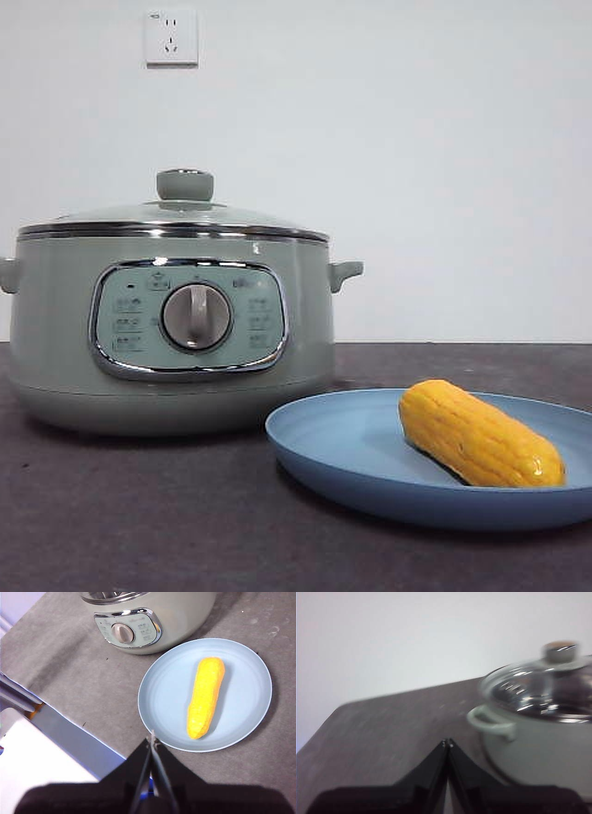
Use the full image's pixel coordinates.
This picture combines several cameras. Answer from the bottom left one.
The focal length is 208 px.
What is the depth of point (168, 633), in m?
0.352
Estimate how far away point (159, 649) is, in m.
0.383
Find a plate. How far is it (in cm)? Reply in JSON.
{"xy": [162, 691], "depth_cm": 36.5}
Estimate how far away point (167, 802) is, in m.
0.080
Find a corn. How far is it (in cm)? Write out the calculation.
Pixel: (205, 697)
Edge pixels: (195, 739), (214, 656)
Apparent span = √((214 − 195)² + (739 − 656)²) = 85 px
True span ≈ 12.8 cm
Depth = focal length × true span ÷ apparent span = 208 × 12.8 ÷ 85 = 31.3 cm
